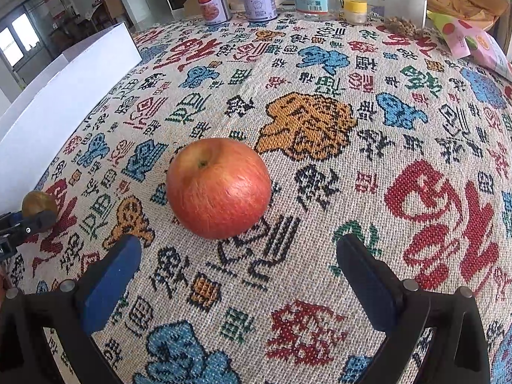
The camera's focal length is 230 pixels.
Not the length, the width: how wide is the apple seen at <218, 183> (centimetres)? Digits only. 6.1
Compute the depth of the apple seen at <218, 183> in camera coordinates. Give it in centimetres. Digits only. 12.2
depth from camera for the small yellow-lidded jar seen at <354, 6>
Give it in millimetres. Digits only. 302
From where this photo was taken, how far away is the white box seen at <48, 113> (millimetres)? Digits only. 270
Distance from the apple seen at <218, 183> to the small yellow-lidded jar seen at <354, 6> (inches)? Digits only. 16.2
